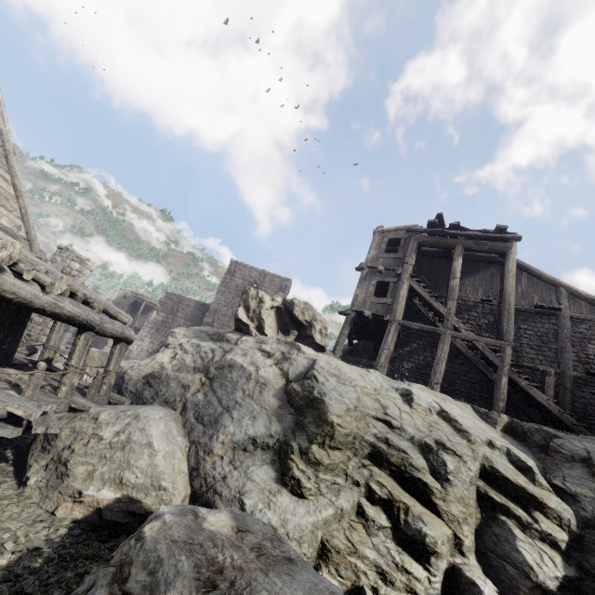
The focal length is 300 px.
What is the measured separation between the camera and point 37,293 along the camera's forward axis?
19.4 feet

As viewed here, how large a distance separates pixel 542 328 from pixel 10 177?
67.1 feet

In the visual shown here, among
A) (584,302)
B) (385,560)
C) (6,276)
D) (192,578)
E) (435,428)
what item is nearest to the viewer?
(192,578)

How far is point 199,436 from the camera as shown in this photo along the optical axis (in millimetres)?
8398

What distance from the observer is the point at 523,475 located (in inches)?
301

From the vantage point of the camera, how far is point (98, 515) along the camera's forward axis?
6.27m

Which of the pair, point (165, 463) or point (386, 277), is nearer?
point (165, 463)

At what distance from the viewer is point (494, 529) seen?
7.02 meters

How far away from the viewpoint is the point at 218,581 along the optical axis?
7.46 ft

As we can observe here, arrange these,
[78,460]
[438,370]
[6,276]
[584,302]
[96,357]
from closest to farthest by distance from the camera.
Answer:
[6,276], [78,460], [438,370], [584,302], [96,357]

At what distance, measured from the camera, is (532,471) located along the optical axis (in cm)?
757

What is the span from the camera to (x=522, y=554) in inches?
254

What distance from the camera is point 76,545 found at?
5.61 m

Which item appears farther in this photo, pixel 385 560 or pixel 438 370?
pixel 438 370

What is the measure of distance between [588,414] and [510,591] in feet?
32.4

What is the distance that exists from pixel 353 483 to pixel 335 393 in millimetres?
2115

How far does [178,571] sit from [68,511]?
236 inches

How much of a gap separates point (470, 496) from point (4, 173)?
529 inches

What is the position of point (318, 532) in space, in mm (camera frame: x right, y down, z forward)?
(445, 4990, 6324)

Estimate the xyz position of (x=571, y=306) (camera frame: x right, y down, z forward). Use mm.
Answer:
(13229, 427, 14375)

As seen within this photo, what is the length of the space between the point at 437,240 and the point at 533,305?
5660 mm

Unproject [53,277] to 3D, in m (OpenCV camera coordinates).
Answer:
(-5.24, -0.43, 6.38)

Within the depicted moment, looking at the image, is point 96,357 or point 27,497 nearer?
point 27,497
